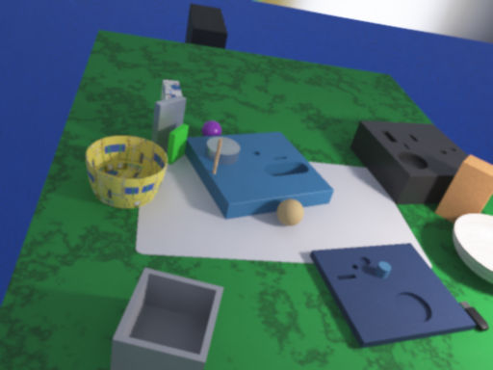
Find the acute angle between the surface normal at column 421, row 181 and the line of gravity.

90 degrees

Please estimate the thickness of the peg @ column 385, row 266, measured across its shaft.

1.7 cm

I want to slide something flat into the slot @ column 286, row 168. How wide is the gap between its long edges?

3.3 cm

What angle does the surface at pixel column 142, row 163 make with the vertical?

14 degrees

